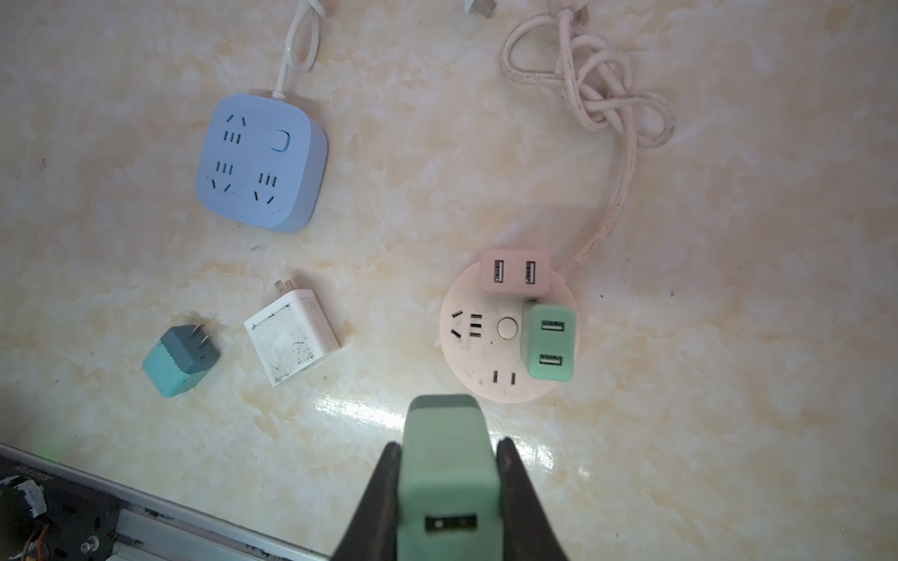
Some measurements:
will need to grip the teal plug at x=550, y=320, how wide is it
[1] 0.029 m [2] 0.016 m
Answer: 1
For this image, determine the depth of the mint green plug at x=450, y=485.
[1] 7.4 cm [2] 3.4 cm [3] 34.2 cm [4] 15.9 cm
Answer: 1
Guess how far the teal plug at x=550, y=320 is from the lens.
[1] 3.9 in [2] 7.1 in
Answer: 2
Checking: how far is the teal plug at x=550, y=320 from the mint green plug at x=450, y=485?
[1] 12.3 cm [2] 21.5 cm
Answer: 1
